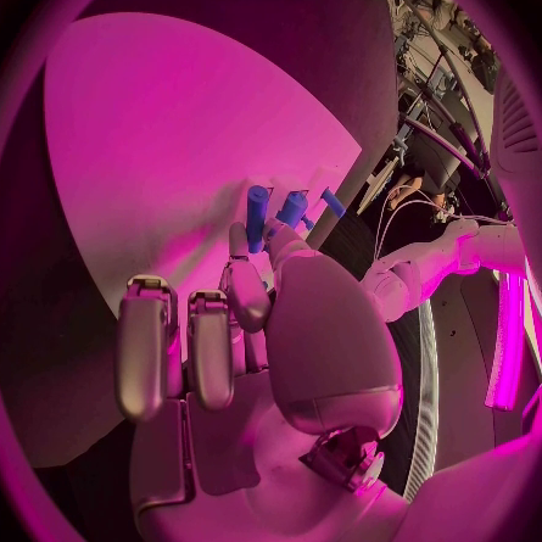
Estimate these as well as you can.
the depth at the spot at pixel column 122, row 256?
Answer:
7.2 centimetres
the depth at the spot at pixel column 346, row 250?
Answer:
176.0 centimetres
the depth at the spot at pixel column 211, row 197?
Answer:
10.2 centimetres
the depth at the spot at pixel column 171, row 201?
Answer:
8.0 centimetres
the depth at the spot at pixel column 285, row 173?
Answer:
14.7 centimetres
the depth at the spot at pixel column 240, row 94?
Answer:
6.7 centimetres
